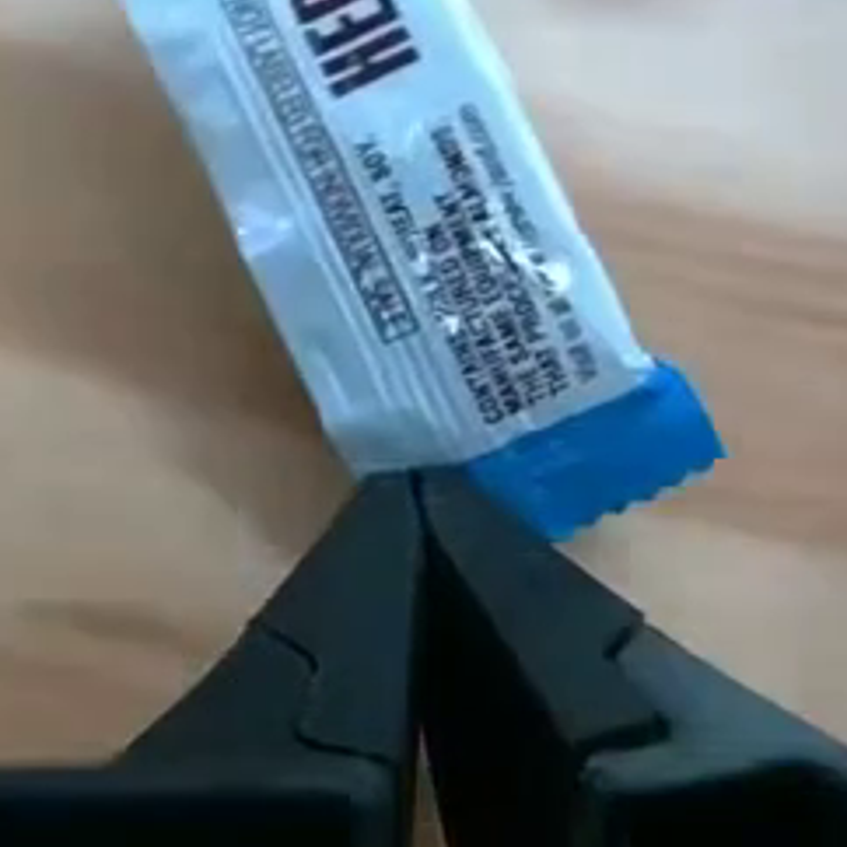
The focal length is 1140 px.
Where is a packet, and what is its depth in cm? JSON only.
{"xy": [477, 365], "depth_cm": 10.0}
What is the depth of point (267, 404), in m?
0.112
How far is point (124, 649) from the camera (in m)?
0.105
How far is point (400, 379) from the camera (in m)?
0.100
